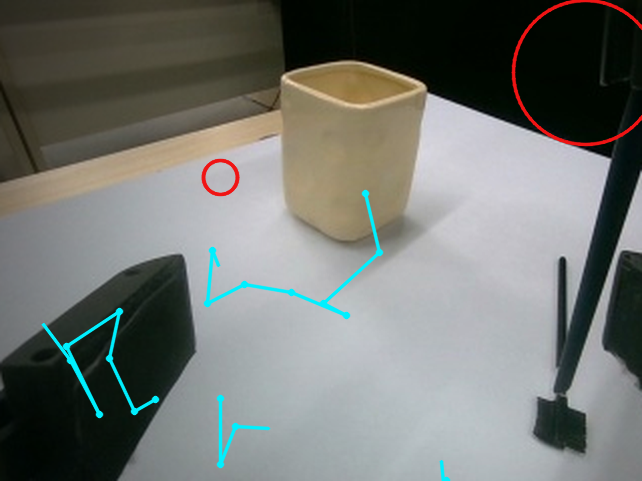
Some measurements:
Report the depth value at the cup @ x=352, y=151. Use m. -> ~0.279 metres.
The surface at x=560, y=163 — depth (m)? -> ~0.461 metres.
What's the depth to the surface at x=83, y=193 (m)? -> ~0.377 metres.
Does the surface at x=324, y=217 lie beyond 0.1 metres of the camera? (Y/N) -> Y.
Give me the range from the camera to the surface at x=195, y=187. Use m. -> ~0.391 metres.
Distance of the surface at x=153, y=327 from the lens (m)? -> ~0.076 metres.
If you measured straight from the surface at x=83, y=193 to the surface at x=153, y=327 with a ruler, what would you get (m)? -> ~0.348 metres.
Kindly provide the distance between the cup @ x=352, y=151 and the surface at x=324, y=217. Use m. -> ~0.061 metres.
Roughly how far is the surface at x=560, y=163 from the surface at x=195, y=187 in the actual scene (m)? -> ~0.383 metres.
